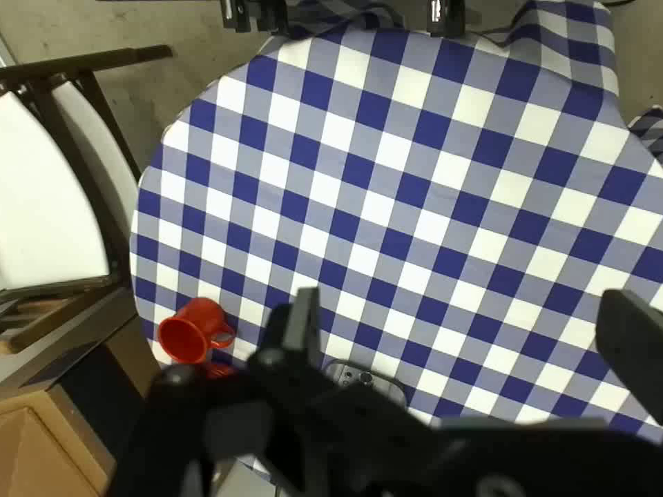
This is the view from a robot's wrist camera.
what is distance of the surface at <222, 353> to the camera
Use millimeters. 942
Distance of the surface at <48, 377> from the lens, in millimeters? 1228
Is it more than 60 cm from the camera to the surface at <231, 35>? yes
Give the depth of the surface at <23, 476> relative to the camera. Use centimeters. 113.7
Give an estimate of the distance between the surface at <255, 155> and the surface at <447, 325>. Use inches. 15.0
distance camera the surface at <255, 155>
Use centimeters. 74.3
